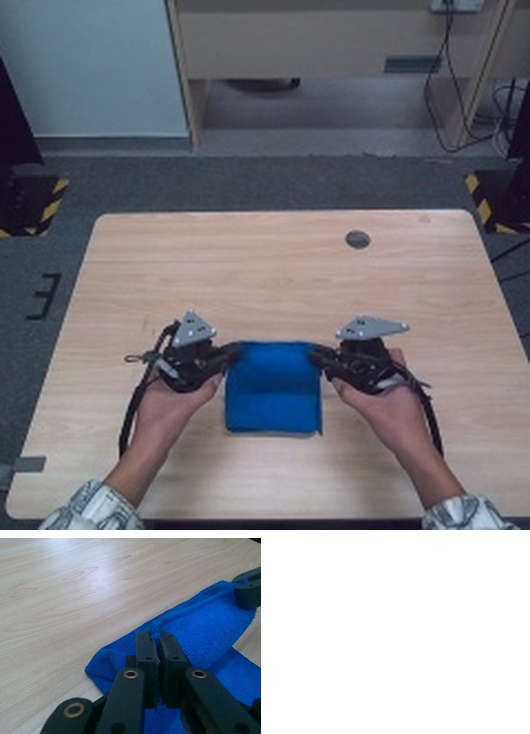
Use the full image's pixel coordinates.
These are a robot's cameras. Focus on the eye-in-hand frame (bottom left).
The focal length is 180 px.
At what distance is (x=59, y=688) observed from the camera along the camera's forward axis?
165 millimetres

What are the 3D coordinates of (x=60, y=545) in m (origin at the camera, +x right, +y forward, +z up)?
(-0.123, 0.315, 0.160)

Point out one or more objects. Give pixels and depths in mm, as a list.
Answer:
- cloth (208, 629): 121 mm

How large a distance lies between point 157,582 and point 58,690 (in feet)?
0.679

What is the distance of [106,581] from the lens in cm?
26.6

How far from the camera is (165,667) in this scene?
80 millimetres

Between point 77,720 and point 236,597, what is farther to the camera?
point 236,597

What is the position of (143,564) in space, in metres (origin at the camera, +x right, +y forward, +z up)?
(0.022, 0.306, 0.124)

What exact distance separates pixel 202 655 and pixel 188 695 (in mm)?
49

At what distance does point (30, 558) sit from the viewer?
283 mm

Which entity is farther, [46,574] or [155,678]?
[46,574]

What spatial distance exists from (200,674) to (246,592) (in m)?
0.109

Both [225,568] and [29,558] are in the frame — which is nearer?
[29,558]

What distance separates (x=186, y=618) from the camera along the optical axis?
0.411 ft

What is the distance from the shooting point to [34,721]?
14.7cm

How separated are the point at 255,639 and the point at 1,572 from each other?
1.189ft

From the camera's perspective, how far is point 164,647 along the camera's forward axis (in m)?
0.086

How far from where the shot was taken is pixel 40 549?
0.303 meters
